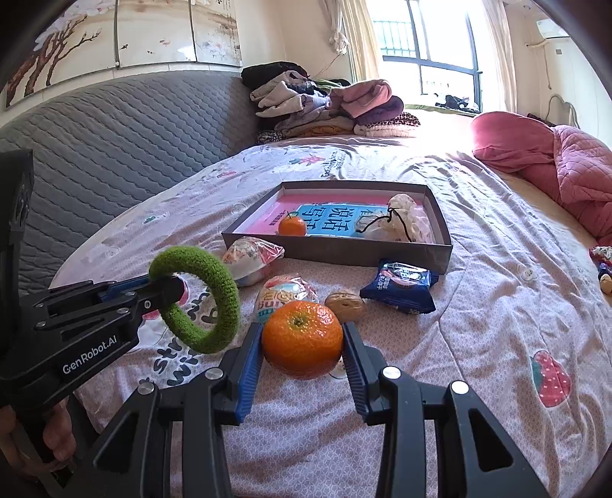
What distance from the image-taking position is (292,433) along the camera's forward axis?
132 mm

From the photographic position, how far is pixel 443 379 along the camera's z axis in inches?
5.61

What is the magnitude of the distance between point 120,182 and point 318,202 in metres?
0.70

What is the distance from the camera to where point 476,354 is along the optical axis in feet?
0.49

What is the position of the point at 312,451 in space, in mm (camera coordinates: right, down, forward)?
(6, 120, 119)

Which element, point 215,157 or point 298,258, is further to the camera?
point 215,157

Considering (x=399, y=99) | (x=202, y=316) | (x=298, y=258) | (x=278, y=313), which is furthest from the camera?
(x=399, y=99)

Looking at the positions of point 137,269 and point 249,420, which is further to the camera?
point 137,269

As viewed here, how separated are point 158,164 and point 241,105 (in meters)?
0.76

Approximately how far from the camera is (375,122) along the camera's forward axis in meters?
1.06

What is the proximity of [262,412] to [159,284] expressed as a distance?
0.12 m

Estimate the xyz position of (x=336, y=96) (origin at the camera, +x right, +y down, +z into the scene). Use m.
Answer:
(0.189, -0.986, 1.083)

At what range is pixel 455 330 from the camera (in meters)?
0.17

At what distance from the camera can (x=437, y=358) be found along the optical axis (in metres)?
0.16

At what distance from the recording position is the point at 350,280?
24.8cm

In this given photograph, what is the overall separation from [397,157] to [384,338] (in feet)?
2.13

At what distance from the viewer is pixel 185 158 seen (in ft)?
2.78

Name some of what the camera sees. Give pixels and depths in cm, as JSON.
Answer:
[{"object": "walnut", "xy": [345, 307], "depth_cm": 19.2}, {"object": "box", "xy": [344, 255], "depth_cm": 27.1}, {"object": "bed", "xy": [497, 326], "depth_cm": 16.0}]
